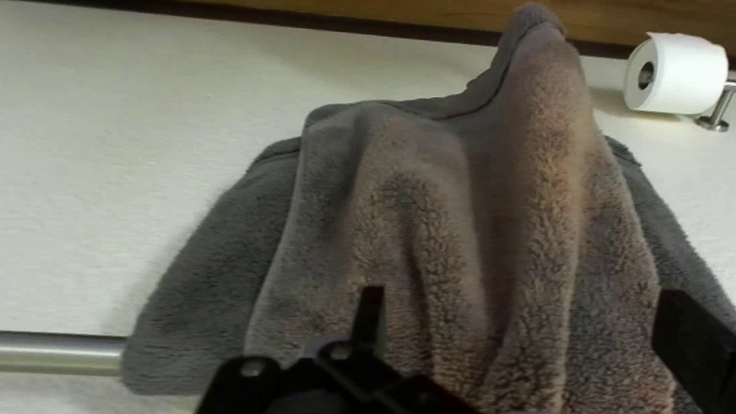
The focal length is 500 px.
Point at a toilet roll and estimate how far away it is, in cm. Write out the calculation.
Pixel: (682, 74)
Edges: (673, 112), (679, 34)
Apparent span = sqrt((679 - 673)^2 + (112 - 34)^2) = 78 px
Actual span ≈ 12.3 cm
Distance = focal length * actual span / apparent span = 500 * 12.3 / 78 = 78.8 cm
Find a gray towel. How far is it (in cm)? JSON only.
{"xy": [207, 291], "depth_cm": 25.5}
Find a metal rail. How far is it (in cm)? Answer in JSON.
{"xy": [59, 353], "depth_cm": 24.3}
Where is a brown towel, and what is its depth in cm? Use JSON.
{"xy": [431, 224], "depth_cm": 24.9}
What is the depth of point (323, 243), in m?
0.285
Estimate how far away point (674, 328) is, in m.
0.149
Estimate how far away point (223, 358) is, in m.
0.227
